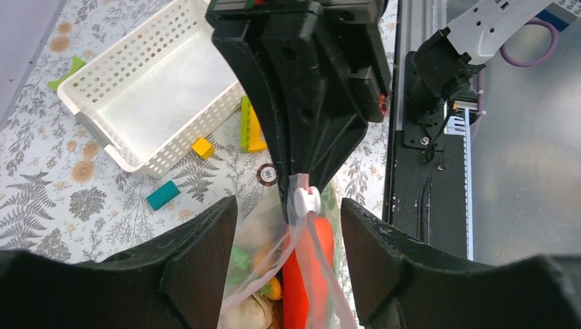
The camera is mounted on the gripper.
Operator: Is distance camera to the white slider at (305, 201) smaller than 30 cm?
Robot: Yes.
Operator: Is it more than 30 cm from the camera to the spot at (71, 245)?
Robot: Yes.
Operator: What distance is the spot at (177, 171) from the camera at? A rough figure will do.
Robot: Maybe 51 cm.
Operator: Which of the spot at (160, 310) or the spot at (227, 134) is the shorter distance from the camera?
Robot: The spot at (160, 310) is closest.
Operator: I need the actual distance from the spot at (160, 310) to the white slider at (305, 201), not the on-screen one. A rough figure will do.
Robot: Around 11 cm, point to point.
